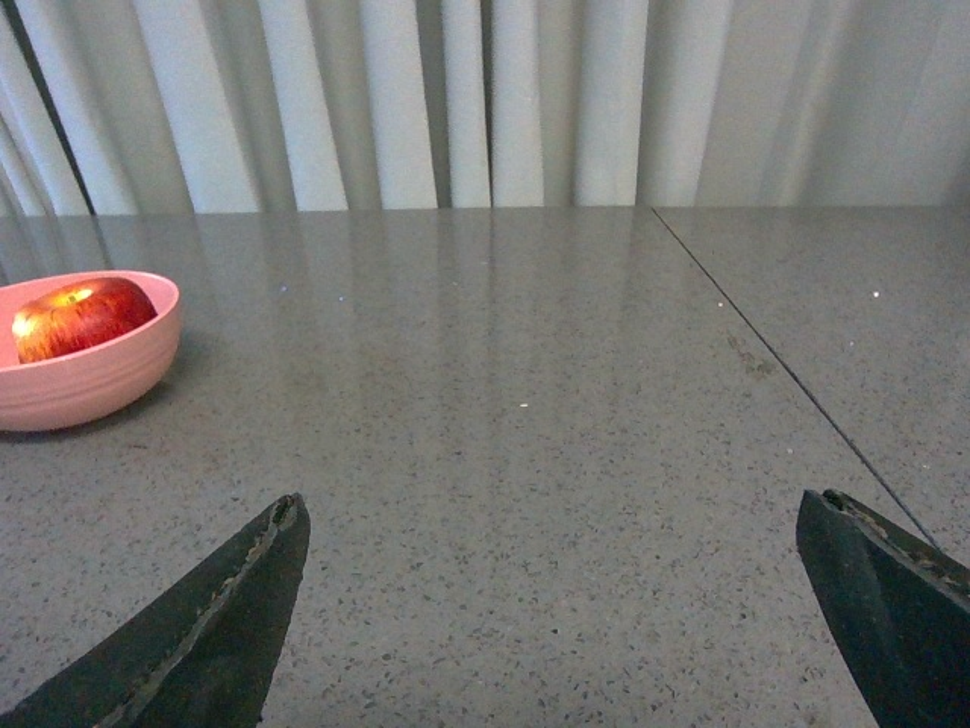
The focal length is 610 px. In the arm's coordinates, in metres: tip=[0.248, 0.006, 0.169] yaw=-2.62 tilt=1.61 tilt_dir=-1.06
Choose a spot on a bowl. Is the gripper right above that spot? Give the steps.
Bowl: at (76, 382)
Going straight down, the gripper lands: below the picture
Gap right in the picture ≈ -0.213 m
Gap up in the picture ≈ 0.183 m
Picture right, in the arm's axes = (cos(yaw), sin(yaw)) = (cos(-2.62), sin(-2.62)) = (-0.867, -0.498)
Picture up, in the arm's axes = (-sin(yaw), cos(yaw)) = (0.498, -0.867)
Move = gap right × picture right + gap up × picture up = -0.213 × (-0.867, -0.498) + 0.183 × (0.498, -0.867) = (0.276, -0.053) m
Target = tip + move = (0.248, 0.006) + (0.276, -0.053) = (0.524, -0.047) m
Length of the move = √(0.276² + (-0.053)²) = 0.281 m
Lined up (within 0.02 m)? 0.281 ≥ 0.02, so no
